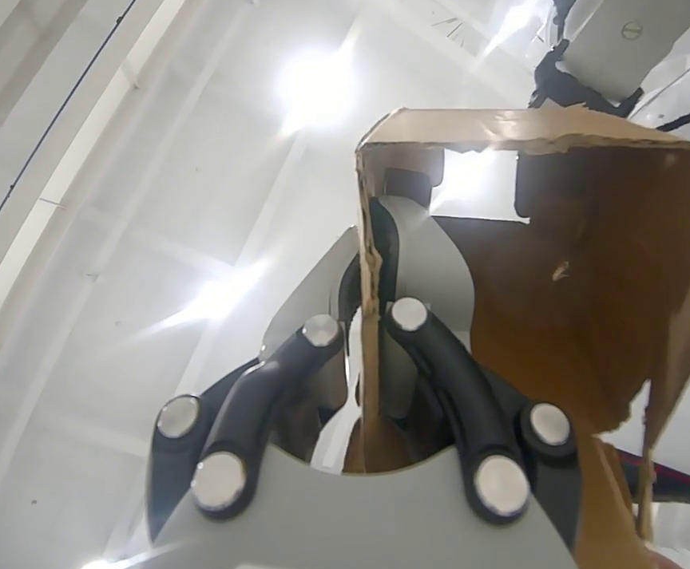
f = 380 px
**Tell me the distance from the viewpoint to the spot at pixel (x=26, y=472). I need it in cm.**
414.4 cm

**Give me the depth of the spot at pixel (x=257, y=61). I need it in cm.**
360.7 cm

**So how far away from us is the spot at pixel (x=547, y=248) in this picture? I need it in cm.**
15.8 cm

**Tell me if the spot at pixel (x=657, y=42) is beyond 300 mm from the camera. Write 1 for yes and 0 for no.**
0

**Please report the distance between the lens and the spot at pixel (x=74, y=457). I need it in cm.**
423.5 cm

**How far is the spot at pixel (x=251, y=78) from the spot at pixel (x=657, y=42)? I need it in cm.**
416.0 cm

